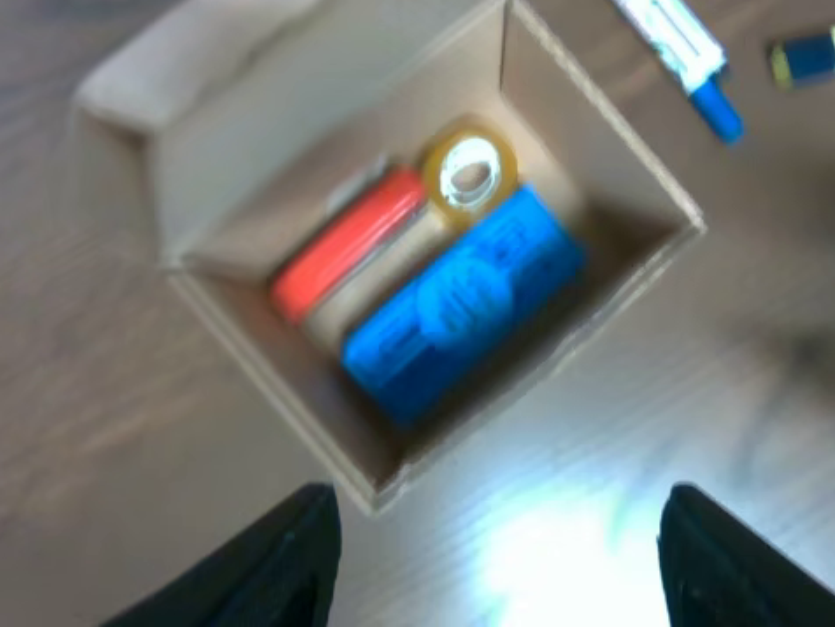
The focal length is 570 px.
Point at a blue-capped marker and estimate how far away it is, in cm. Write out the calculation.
Position in the image: (692, 53)
Edge pixels: (671, 70), (713, 37)
Span in the image = sqrt((713 - 671)**2 + (70 - 37)**2) = 53 px
Actual span ~ 3.1 cm
Distance from the camera = focal length * actual span / span in the image = 570 * 3.1 / 53 = 33.3 cm
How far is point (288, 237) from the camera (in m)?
0.302
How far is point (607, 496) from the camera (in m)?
0.341
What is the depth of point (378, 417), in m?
0.327
